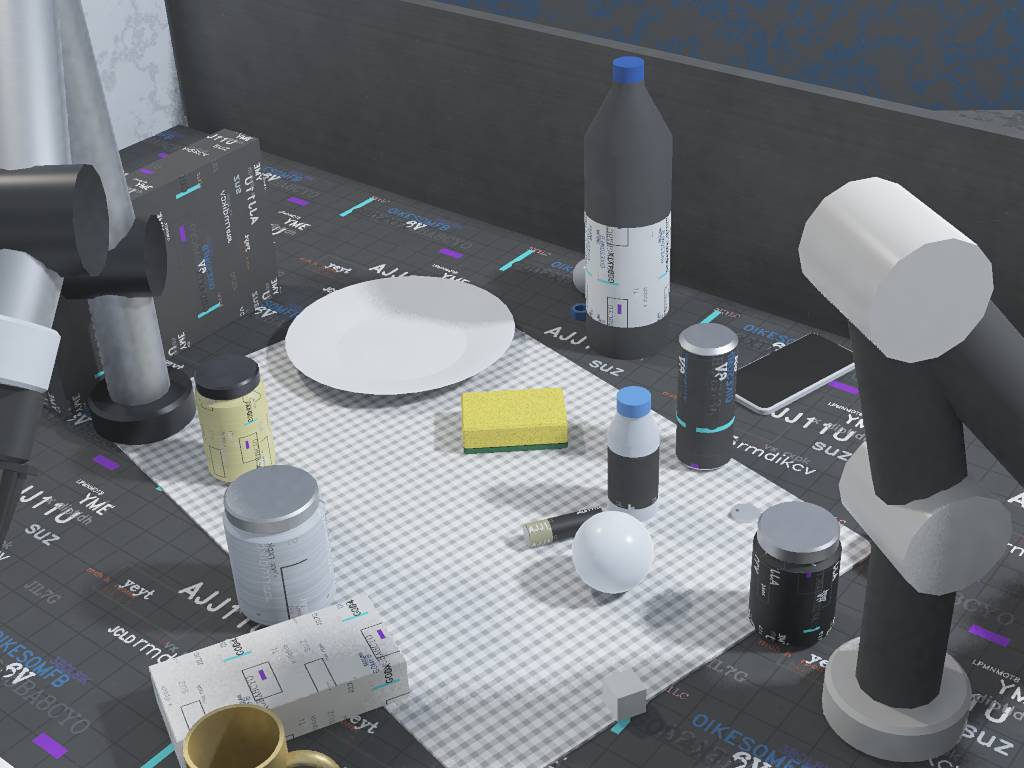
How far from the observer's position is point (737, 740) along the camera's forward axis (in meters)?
1.063

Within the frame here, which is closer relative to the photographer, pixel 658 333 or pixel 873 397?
pixel 873 397

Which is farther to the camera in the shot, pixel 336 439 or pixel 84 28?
pixel 336 439

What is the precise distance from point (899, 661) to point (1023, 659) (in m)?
0.168

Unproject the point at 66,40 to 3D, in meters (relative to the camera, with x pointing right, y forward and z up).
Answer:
(-0.368, 1.184, 0.283)

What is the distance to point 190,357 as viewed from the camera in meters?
1.551

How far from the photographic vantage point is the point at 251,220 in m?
1.589

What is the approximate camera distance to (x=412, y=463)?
4.485 ft

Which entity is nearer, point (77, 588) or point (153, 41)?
point (77, 588)

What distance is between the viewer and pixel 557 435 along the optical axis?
4.487ft

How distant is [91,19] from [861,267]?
1.411 meters

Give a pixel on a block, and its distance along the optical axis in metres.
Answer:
(624, 695), 1.069 metres

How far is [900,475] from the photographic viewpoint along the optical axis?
922 mm

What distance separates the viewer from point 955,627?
115.4 cm

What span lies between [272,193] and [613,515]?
89.2cm

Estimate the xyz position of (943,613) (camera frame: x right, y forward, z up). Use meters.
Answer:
(0.298, 0.991, -0.159)

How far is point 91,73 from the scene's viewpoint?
1218 millimetres

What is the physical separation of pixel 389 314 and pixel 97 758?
25.96 inches
